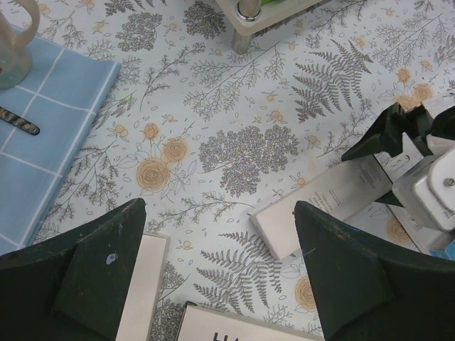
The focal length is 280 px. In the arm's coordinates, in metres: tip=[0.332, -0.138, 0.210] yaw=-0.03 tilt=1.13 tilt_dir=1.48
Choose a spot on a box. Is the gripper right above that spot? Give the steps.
Box: at (202, 323)
Spot straight below the gripper: (200, 226)
Error right in the image ≈ 0.003 m
Error up in the image ≈ -0.100 m
Image right, in the arm's axes = (cos(yaw), sin(yaw)) = (cos(-0.03), sin(-0.03)) = (1.000, -0.030)
Image up, in the arm's axes = (-sin(yaw), cos(yaw)) = (0.030, 1.000)
Move = error right × image right + error up × image up = 0.003 × (1.000, -0.030) + (-0.100) × (0.030, 1.000) = (0.000, -0.100) m
Goal = tip + move = (0.332, -0.138) + (0.000, -0.100) = (0.332, -0.238) m
Length of the move = √(0.000² + (-0.100)²) = 0.100 m
Lined up (within 0.02 m)? 0.100 ≥ 0.02, so no
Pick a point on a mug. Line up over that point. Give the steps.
Mug: at (15, 55)
Spot straight below the gripper: (200, 226)
Error right in the image ≈ -0.219 m
Error up in the image ≈ 0.187 m
Image right, in the arm's axes = (cos(yaw), sin(yaw)) = (cos(-0.03), sin(-0.03)) = (1.000, -0.030)
Image up, in the arm's axes = (-sin(yaw), cos(yaw)) = (0.030, 1.000)
Move = error right × image right + error up × image up = -0.219 × (1.000, -0.030) + 0.187 × (0.030, 1.000) = (-0.213, 0.194) m
Goal = tip + move = (0.332, -0.138) + (-0.213, 0.194) = (0.119, 0.056) m
Length of the move = √((-0.213)² + 0.194²) = 0.288 m
Lined up already (within 0.02 m)? 0.288 ≥ 0.02, so no
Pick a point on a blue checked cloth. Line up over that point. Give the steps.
Blue checked cloth: at (62, 94)
Spot straight below the gripper: (200, 226)
Error right in the image ≈ -0.177 m
Error up in the image ≈ 0.159 m
Image right, in the arm's axes = (cos(yaw), sin(yaw)) = (cos(-0.03), sin(-0.03)) = (1.000, -0.030)
Image up, in the arm's axes = (-sin(yaw), cos(yaw)) = (0.030, 1.000)
Move = error right × image right + error up × image up = -0.177 × (1.000, -0.030) + 0.159 × (0.030, 1.000) = (-0.172, 0.164) m
Goal = tip + move = (0.332, -0.138) + (-0.172, 0.164) = (0.160, 0.026) m
Length of the move = √((-0.172)² + 0.164²) = 0.238 m
Lined up already (within 0.02 m)? 0.238 ≥ 0.02, so no
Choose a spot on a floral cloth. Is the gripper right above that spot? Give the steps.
Floral cloth: at (207, 131)
Spot straight below the gripper: (200, 226)
Error right in the image ≈ 0.006 m
Error up in the image ≈ 0.120 m
Image right, in the arm's axes = (cos(yaw), sin(yaw)) = (cos(-0.03), sin(-0.03)) = (1.000, -0.030)
Image up, in the arm's axes = (-sin(yaw), cos(yaw)) = (0.030, 1.000)
Move = error right × image right + error up × image up = 0.006 × (1.000, -0.030) + 0.120 × (0.030, 1.000) = (0.010, 0.120) m
Goal = tip + move = (0.332, -0.138) + (0.010, 0.120) = (0.342, -0.018) m
Length of the move = √(0.010² + 0.120²) = 0.120 m
Lined up (within 0.02 m)? 0.120 ≥ 0.02, so no
